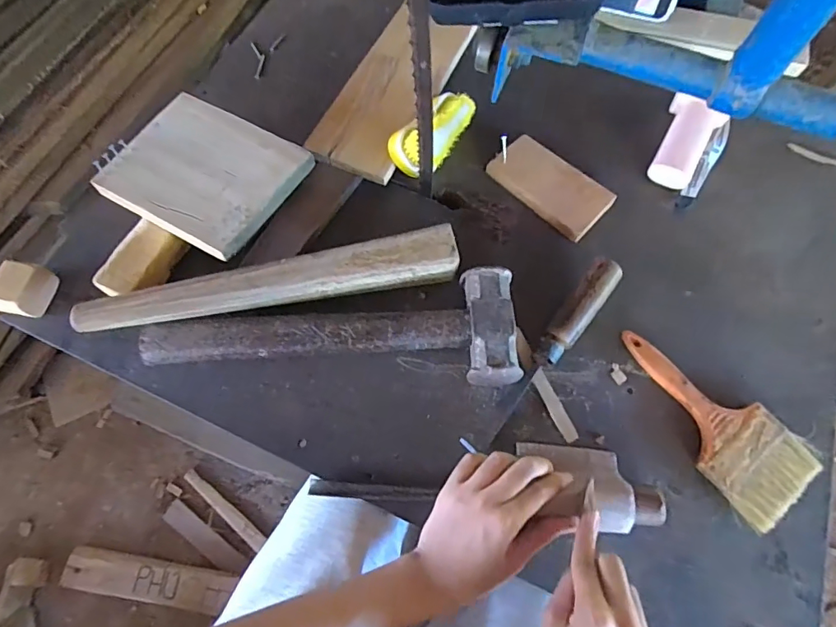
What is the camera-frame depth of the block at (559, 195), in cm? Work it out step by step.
Edge pixels: (507, 146), (601, 217)
Real span parallel to the image plane ≈ 13.4 cm
Apparent span = sqrt((601 - 507)^2 + (217 - 146)^2) = 118 px
Focal length ≈ 490 px
Depth = focal length * real span / apparent span = 490 * 13.4 / 118 = 55.6 cm
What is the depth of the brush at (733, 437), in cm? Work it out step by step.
Edge pixels: (623, 330), (796, 502)
Real span parallel to the image plane ≈ 22.8 cm
Apparent span = sqrt((796 - 623)^2 + (502 - 330)^2) = 244 px
Depth = focal length * real span / apparent span = 490 * 22.8 / 244 = 45.8 cm
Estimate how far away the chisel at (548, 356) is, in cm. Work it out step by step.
Edge pixels: (614, 261), (489, 433)
Real span parallel to the image plane ≈ 20.6 cm
Apparent span = sqrt((614 - 489)^2 + (433 - 261)^2) = 213 px
Depth = focal length * real span / apparent span = 490 * 20.6 / 213 = 47.4 cm
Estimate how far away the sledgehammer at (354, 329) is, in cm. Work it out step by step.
Edge pixels: (140, 332), (517, 332)
Real span parallel to the image plane ≈ 37.4 cm
Apparent span = 517 - 140 = 377 px
Depth = focal length * real span / apparent span = 490 * 37.4 / 377 = 48.6 cm
